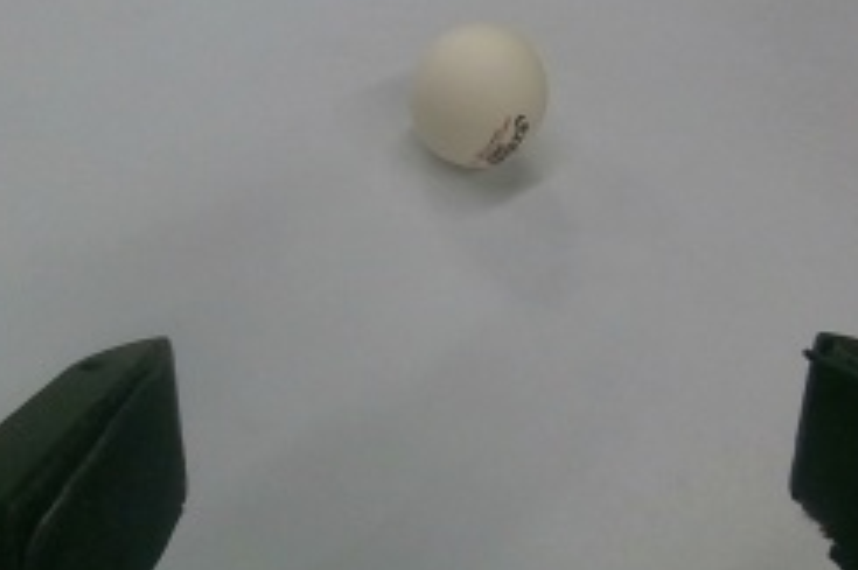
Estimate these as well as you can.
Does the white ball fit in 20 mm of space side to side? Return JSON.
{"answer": false}

